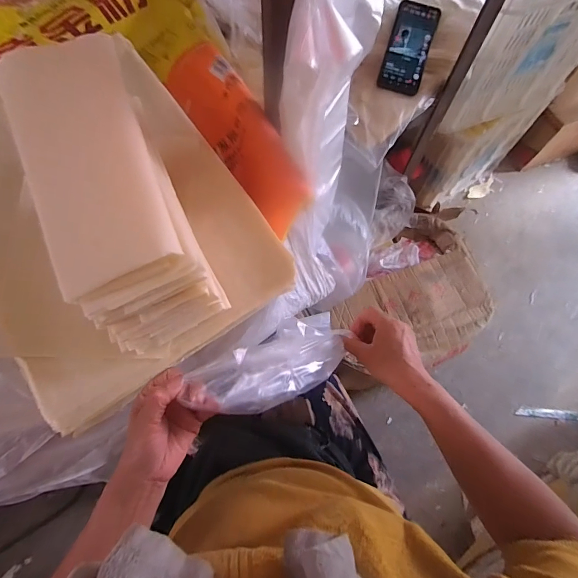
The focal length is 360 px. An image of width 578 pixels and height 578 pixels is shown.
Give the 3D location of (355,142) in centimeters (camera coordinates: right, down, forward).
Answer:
(11.6, -25.5, 63.0)

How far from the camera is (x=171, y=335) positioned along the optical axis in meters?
0.398

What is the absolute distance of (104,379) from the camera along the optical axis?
1.298 ft

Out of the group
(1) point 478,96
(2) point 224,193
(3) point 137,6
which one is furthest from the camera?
(1) point 478,96

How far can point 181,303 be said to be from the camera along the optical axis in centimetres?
36.5

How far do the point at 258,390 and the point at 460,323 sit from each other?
0.772 metres

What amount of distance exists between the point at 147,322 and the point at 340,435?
346 mm

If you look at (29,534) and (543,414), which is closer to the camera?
(29,534)

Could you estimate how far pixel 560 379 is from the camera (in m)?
1.037

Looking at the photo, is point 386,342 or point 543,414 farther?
point 543,414

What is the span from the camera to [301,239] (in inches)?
21.05

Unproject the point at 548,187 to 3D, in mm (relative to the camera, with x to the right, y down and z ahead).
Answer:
(971, -380, 1359)

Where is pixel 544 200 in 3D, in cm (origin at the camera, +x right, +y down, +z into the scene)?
(93.7, -32.3, 133.0)

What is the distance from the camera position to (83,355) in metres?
0.407

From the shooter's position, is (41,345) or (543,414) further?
(543,414)

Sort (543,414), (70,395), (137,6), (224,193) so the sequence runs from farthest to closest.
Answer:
(543,414) > (137,6) > (224,193) > (70,395)

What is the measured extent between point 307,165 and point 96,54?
246 millimetres

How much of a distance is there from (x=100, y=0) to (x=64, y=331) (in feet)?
1.871

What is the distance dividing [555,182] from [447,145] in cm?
68.7

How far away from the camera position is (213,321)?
0.427 metres

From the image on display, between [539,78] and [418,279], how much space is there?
23.37 inches

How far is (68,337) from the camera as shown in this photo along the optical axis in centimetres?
41.5

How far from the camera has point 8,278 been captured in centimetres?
43.3
